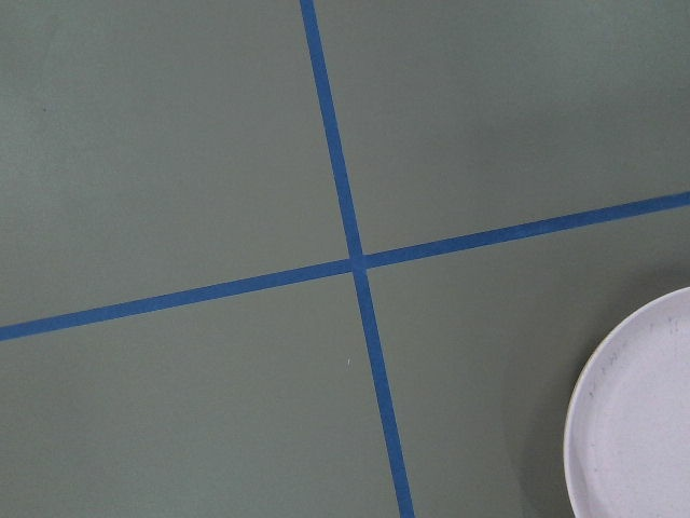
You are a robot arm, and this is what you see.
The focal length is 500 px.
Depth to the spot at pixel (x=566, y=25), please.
37.9 centimeters

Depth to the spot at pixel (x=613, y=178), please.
37.2 centimeters

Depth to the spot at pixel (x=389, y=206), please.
37.3 centimeters

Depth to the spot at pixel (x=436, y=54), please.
37.9 centimeters

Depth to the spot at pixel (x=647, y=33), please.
37.8 centimeters

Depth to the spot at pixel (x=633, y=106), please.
37.5 centimeters

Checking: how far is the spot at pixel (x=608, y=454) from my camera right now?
35.2 centimeters

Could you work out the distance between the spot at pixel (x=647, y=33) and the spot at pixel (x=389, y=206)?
23.6 centimeters

